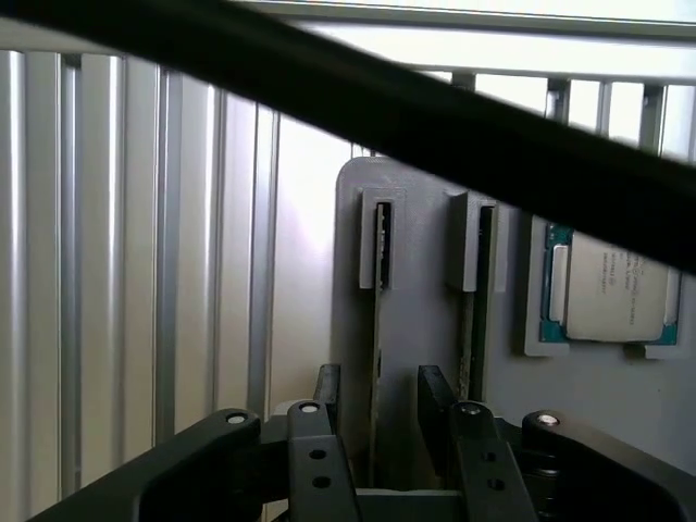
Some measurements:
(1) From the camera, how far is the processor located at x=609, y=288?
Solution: approximately 0.159 m
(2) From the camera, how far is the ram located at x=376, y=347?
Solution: approximately 0.155 m
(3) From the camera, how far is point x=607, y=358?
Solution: approximately 0.176 m
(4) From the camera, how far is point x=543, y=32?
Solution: approximately 0.175 m
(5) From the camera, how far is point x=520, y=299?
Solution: approximately 0.171 m
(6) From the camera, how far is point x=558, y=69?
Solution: approximately 0.175 m
